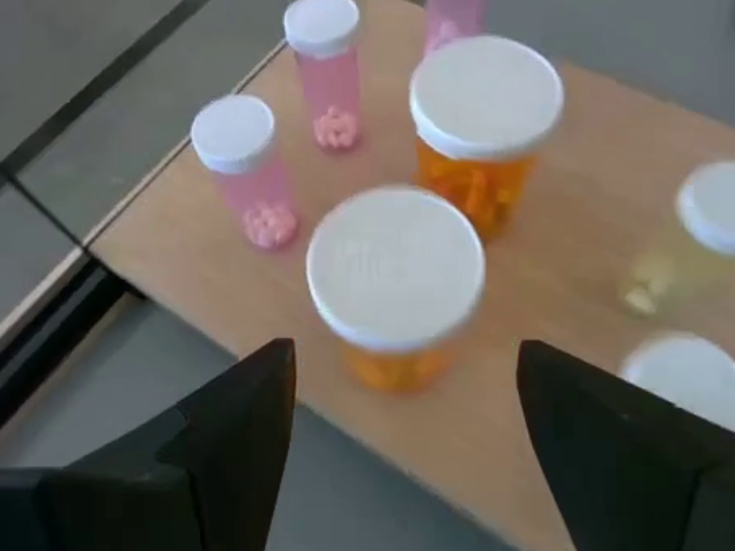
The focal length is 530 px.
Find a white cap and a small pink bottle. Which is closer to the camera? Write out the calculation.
White cap: pixel (394, 257), depth ≈ 13.4 cm
Small pink bottle: pixel (231, 132), depth ≈ 16.3 cm
Compare the depths: 13.4 < 16.3
Closer to the camera: white cap
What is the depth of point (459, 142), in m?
0.151
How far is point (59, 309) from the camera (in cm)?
24.2
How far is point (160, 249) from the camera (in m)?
0.217
